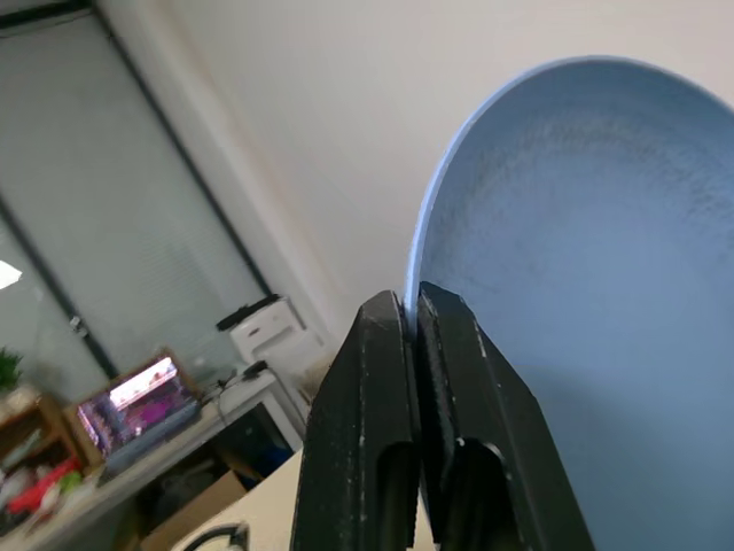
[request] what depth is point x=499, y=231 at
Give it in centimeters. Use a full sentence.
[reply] Point x=499, y=231 is at a depth of 12.7 centimeters.
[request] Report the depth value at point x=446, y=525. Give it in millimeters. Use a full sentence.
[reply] From where the picture was taken, point x=446, y=525 is about 66 millimeters away.
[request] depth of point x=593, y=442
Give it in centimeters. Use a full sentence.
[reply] Point x=593, y=442 has a depth from the camera of 11.9 centimeters.
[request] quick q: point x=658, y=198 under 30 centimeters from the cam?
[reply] Yep.
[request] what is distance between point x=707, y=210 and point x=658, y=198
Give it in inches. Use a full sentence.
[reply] A straight line from point x=707, y=210 to point x=658, y=198 would be 0.8 inches long.
